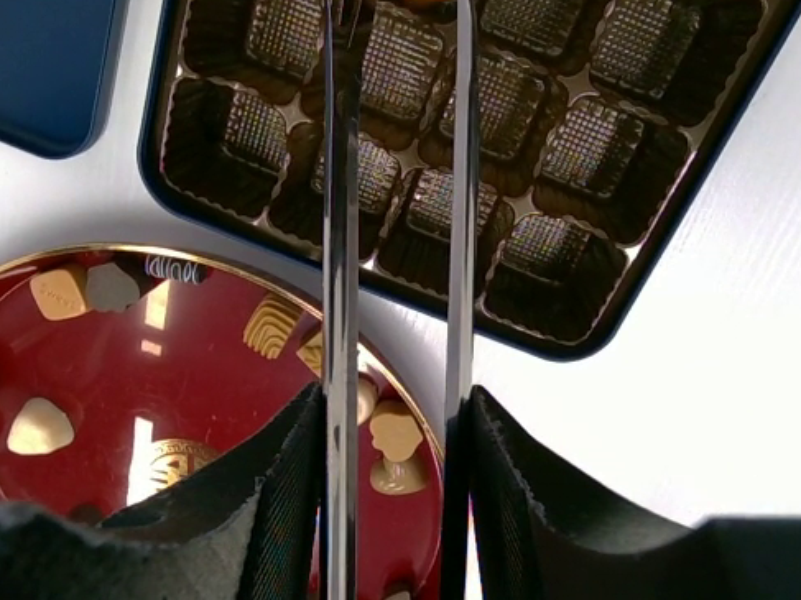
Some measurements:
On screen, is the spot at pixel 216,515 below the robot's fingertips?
Yep.
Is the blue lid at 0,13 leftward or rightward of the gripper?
Left, that's it.
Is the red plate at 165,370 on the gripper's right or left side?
Going by the photo, left.
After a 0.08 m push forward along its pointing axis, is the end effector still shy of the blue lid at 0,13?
yep
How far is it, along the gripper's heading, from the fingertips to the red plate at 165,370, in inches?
Approx. 4.1 in.
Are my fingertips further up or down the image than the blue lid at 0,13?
In the image, the fingertips appear further down.
